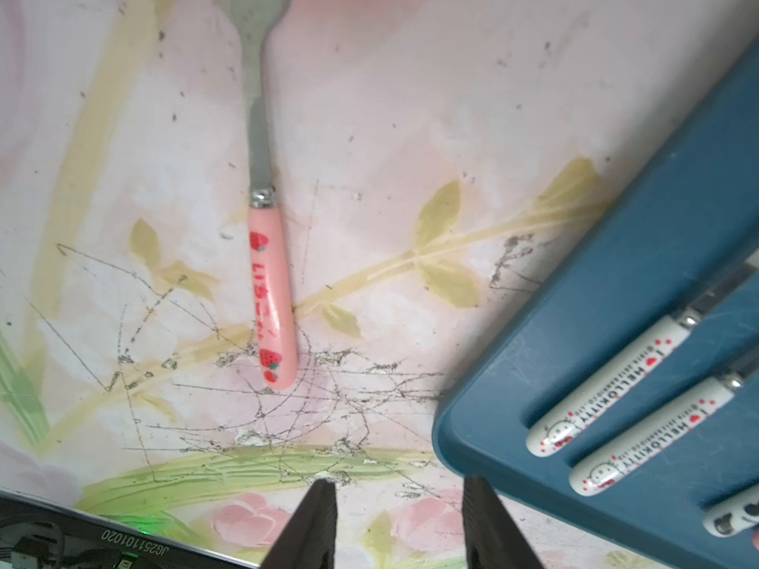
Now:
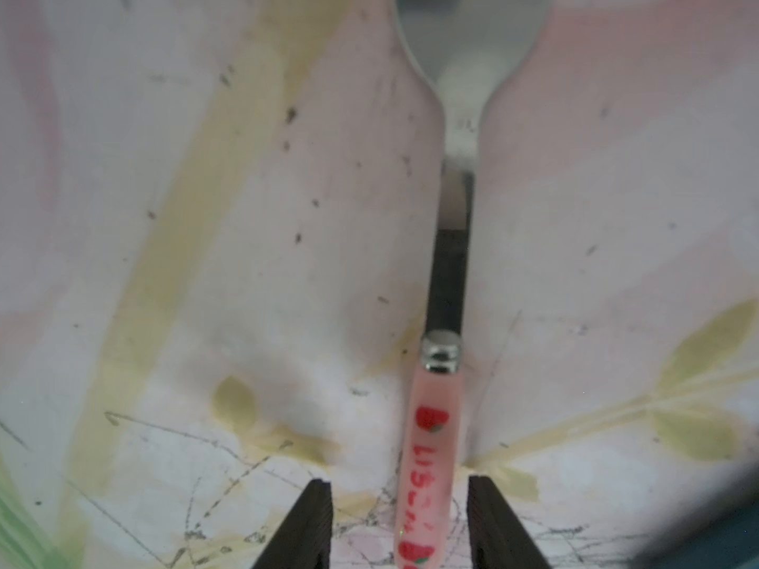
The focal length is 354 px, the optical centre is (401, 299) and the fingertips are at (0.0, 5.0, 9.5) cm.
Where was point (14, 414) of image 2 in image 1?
out of view
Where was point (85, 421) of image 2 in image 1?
[43, 250]
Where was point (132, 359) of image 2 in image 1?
[74, 200]
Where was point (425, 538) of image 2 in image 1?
[272, 345]
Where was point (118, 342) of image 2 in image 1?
[64, 186]
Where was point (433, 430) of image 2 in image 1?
[259, 250]
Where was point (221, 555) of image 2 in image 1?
[145, 379]
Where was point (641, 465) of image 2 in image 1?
[422, 309]
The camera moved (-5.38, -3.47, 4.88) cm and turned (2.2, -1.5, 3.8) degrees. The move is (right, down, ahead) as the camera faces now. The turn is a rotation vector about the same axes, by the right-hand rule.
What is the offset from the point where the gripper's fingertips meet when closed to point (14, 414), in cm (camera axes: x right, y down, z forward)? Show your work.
Match in image 1: out of view, so can't triangulate
Depth by eye ≈ 9.7 cm
Right of the camera = (x − centre x) × depth ÷ focal length = (14 − 401) × 9.7 ÷ 354 = -10.6 cm
Down from the camera = (y − centre y) × depth ÷ focal length = (414 − 299) × 9.7 ÷ 354 = 3.2 cm
Offset = (right, down, depth) − fingertips = (-10.6, 3.2, 9.7) − (0.0, 5.0, 9.5) = (-10.6, -1.8, 0.2) cm
Is that point where the fingertips would close? no
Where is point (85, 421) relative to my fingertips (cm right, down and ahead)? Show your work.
Match in image 1: (43, 250)
Lens distortion: small, but non-square pixels can throw off triangulation
Depth by eye ≈ 9.7 cm
Right of the camera ≈ -8.7 cm
Down from the camera ≈ 3.2 cm
Offset = (right, down, depth) − fingertips = (-8.7, 3.2, 9.7) − (0.0, 5.0, 9.5) = (-8.7, -1.8, 0.2) cm
Is that point where the fingertips would close? no
